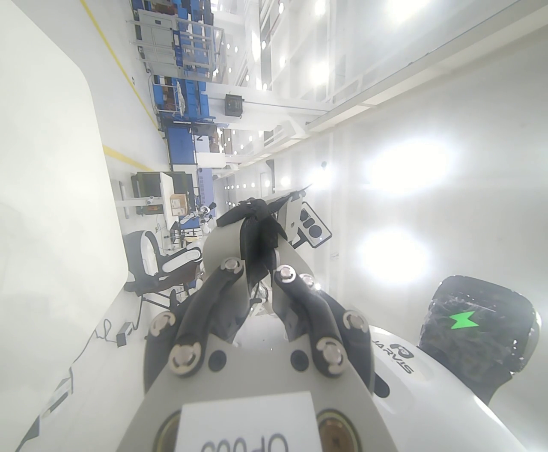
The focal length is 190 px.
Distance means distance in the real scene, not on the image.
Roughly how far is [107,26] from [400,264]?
23.435 feet

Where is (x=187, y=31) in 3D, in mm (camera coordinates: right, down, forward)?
(-1821, -4644, 4580)

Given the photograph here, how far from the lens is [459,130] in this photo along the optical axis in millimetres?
3904

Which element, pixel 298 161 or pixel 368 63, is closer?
pixel 368 63

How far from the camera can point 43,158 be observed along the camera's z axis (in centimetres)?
33.4

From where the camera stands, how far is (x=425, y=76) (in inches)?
160.04

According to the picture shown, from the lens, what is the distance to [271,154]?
8.585m

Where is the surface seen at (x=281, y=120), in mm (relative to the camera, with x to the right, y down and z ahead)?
(678, -4036, 7398)

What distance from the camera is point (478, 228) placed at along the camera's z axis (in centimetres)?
368.5

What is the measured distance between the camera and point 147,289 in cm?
241.9

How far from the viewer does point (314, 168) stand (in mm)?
7368

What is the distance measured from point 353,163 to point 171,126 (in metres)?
5.933

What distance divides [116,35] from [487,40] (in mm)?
5885

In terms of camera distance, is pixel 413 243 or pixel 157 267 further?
pixel 413 243

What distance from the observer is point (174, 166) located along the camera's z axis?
6.548 metres

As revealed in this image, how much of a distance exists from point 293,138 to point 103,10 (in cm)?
621.6

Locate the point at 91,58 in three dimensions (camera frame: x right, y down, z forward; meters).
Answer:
(-1.829, -1.763, 2.030)

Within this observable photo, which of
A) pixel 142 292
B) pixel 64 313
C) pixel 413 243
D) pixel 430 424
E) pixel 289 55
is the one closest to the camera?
pixel 430 424

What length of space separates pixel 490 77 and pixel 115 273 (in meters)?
6.078

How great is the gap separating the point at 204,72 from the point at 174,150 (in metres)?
2.444

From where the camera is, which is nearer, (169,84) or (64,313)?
(64,313)

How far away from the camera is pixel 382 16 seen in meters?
4.452

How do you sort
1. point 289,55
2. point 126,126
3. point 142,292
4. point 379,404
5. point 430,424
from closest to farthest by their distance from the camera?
point 430,424 → point 379,404 → point 142,292 → point 126,126 → point 289,55
